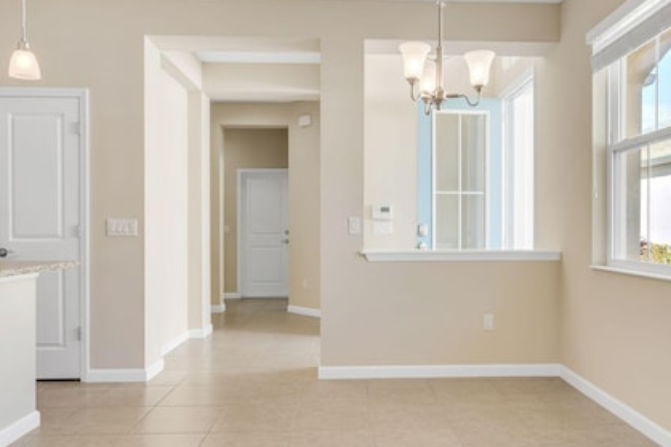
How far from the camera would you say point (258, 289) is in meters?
8.43

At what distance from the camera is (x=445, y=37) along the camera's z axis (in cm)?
394

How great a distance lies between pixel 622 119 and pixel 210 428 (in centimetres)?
301

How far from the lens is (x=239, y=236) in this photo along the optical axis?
836 centimetres

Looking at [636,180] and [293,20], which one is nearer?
[636,180]

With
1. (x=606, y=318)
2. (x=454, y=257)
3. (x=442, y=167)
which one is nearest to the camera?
(x=606, y=318)

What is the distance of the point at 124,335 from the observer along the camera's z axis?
3997mm

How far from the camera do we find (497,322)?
154 inches

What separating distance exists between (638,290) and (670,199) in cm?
52

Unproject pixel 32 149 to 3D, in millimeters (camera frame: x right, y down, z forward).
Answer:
(-2107, -513, 4019)

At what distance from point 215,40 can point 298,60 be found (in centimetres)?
142

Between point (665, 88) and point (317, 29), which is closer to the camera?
point (665, 88)

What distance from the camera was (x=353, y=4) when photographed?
397 centimetres

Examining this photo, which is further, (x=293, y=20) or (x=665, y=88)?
(x=293, y=20)

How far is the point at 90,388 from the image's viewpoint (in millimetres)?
3854

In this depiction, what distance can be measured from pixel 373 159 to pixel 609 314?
2.77 m

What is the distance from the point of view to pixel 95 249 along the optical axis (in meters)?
4.02

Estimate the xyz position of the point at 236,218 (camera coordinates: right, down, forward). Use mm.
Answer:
(-1475, -68, 8365)

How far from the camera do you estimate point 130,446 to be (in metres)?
2.81

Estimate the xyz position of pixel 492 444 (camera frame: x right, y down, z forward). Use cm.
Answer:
(80, 112, 266)

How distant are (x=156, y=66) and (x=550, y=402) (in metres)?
3.70

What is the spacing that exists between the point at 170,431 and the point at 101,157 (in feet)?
6.68

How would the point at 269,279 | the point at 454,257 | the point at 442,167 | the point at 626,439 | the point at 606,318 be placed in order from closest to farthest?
the point at 626,439, the point at 606,318, the point at 454,257, the point at 442,167, the point at 269,279
